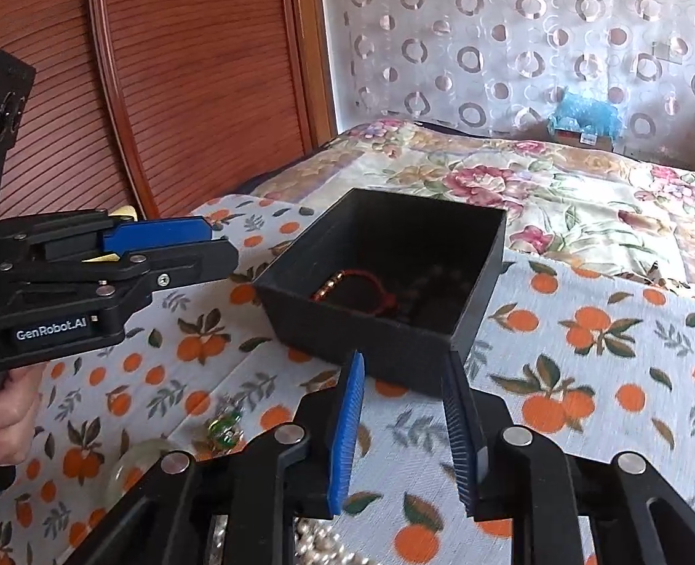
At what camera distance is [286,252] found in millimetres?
251

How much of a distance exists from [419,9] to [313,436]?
7.122 feet

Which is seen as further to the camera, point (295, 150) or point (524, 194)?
point (295, 150)

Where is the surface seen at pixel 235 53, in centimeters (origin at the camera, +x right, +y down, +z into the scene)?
(-36.6, -68.3, 96.6)

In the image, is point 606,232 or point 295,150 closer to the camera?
point 606,232

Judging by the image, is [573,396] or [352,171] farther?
[352,171]

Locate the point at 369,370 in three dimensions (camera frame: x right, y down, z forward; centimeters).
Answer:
(1.2, 5.3, 22.4)

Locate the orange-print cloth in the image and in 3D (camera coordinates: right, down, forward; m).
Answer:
(651, 348), at (0.202, 0.047, 0.192)

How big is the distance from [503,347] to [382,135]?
1.25 metres

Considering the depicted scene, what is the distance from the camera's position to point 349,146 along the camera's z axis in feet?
4.17

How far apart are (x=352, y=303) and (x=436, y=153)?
1.10 metres

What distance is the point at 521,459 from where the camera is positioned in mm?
67

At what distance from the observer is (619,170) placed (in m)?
0.95

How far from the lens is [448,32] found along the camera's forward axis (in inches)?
64.32

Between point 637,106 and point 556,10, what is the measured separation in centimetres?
63.1

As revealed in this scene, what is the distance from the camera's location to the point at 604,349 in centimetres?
20.3

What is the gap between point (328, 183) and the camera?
1.05 m

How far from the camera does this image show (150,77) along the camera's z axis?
2.529ft
